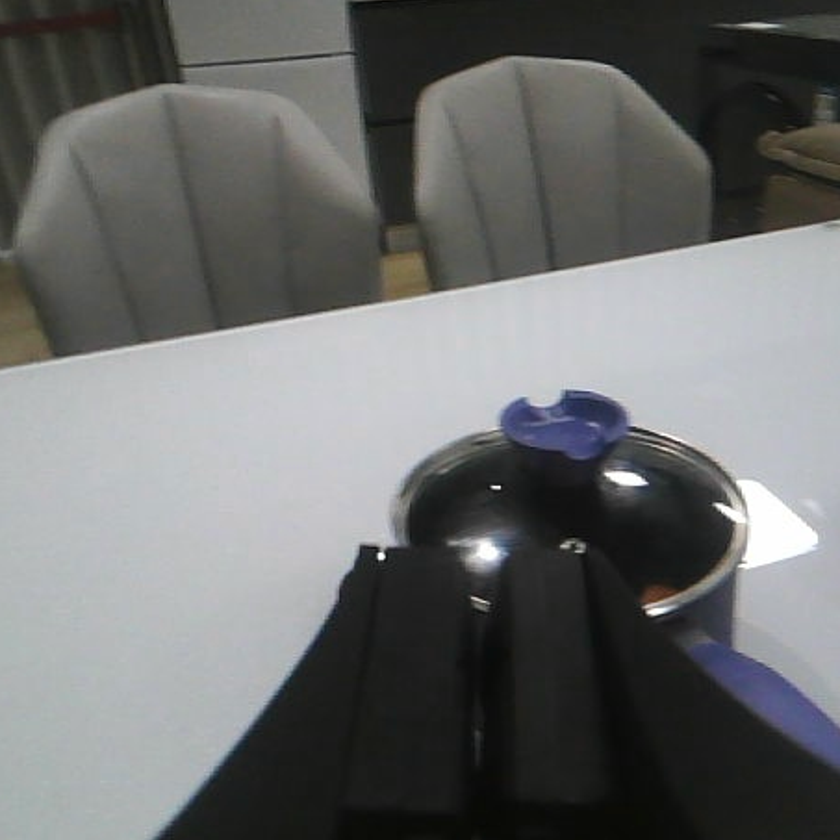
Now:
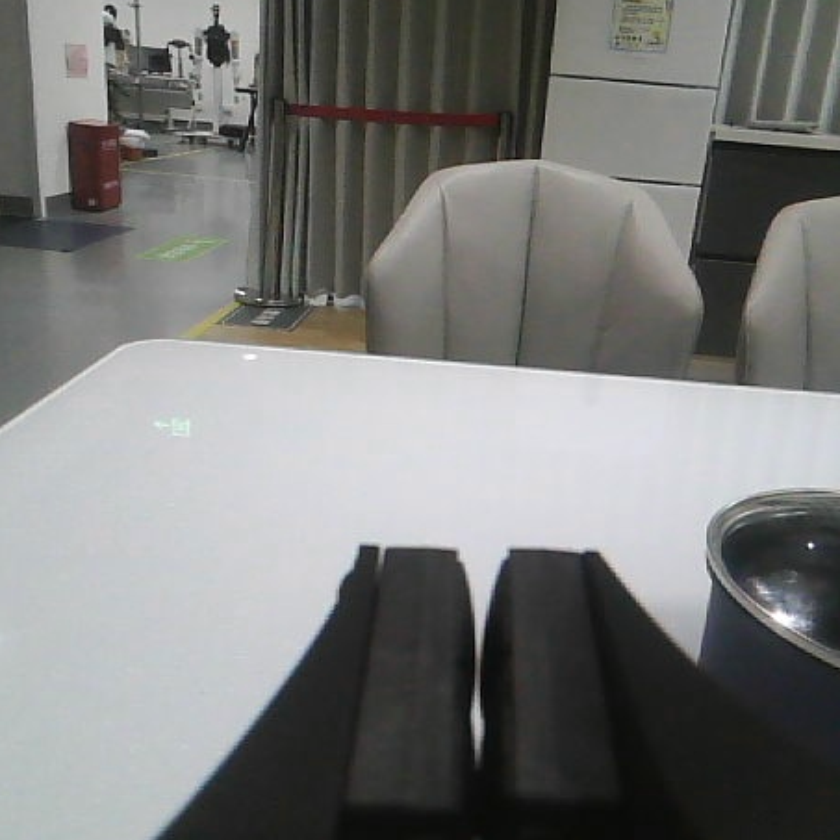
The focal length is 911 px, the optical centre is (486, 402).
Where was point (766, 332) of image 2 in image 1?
[441, 220]
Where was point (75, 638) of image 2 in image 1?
out of view
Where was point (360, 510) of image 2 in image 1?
[74, 550]
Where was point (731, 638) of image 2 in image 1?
hidden
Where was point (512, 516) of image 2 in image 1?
[231, 506]
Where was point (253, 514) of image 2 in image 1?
out of view
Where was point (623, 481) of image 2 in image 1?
[331, 432]
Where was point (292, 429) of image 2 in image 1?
out of view
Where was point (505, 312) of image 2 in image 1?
[181, 256]
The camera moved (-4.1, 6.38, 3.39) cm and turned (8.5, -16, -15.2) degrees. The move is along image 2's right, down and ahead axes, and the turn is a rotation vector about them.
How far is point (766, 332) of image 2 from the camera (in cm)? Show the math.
Same point in image 1: (441, 220)
Lens distortion: small
Corrected for the turn = (441, 220) rotated by (-8.5, 16, 15.2) degrees = (728, 382)
Parallax in y = 382 - 332 = 50 px
Pixels from centre = 382 - 402 = -20 px
Depth = (focal length * move down - pixels from centre * move ahead) / parallax = (911 * 6.38 - (-20) * 3.39) / 50 = (5812.18 - (-67.8)) / 50 = 5879.98 / 50 = 117.6 cm
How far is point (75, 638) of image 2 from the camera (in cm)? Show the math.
Same point in image 1: out of view, so can't triangulate
Estimated depth ≈ 44.4 cm
